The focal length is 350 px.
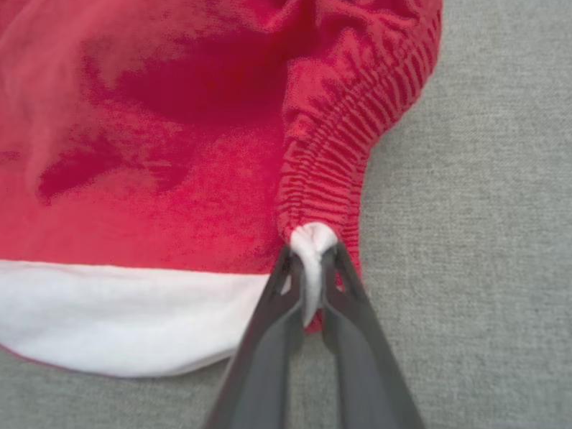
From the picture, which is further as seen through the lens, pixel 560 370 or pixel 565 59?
pixel 565 59

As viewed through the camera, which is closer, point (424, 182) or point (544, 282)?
point (544, 282)

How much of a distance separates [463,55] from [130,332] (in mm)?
166

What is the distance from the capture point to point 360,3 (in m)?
0.09

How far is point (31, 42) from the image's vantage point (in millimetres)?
126

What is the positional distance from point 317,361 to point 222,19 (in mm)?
100

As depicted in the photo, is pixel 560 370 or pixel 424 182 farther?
pixel 424 182

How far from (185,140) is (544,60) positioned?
0.14 meters

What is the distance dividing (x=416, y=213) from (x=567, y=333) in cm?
5.2

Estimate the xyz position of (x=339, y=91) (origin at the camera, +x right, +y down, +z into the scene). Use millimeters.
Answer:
(15, -34, 97)

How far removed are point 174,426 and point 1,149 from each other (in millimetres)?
131

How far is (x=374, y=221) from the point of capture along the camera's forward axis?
0.12 meters

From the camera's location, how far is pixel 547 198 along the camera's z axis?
0.11 metres

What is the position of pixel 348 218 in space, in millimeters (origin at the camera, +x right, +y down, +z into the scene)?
(20, 1, 110)

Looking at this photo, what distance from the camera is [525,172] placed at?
0.11 m

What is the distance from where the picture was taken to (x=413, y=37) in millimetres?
93

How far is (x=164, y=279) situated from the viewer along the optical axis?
0.385 ft

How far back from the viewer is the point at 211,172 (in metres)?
0.13

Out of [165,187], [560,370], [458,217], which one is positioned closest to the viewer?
[560,370]

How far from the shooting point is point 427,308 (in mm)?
101

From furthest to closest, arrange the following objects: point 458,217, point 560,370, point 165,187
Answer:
point 165,187 → point 458,217 → point 560,370

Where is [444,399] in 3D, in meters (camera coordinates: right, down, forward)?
(0.042, 0.049, 0.091)
